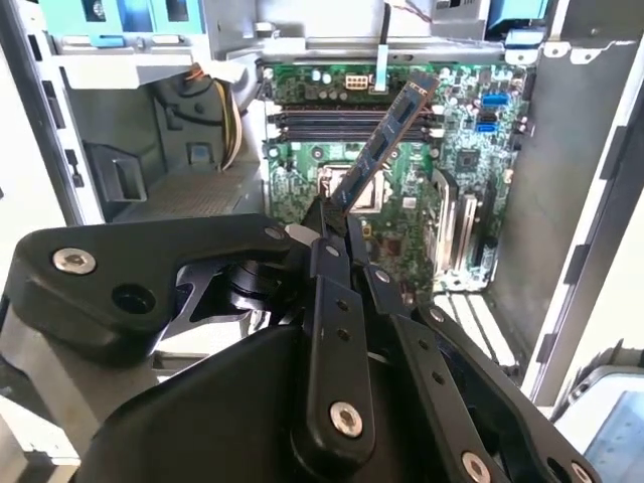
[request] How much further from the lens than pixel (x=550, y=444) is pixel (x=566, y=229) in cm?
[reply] 22.2 centimeters
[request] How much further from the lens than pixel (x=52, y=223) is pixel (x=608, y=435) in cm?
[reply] 29.4 centimeters
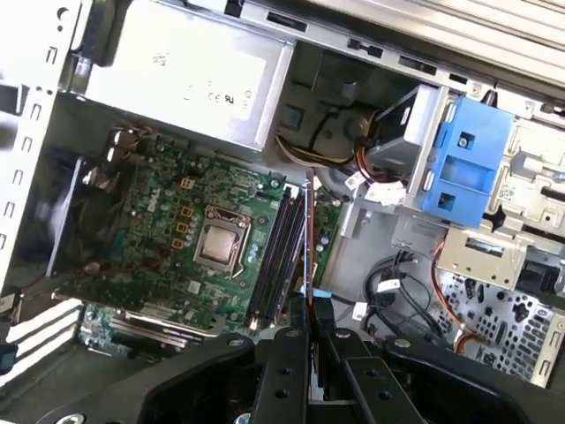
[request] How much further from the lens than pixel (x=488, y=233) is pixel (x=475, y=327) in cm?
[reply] 9.1 centimeters
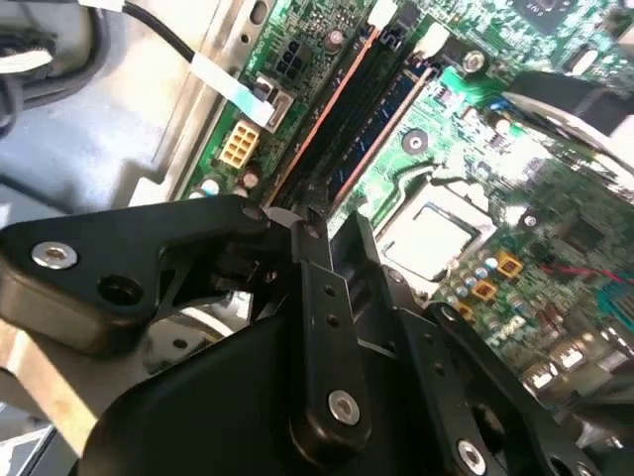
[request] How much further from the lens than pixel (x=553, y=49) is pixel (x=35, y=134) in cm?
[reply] 3.6 centimeters
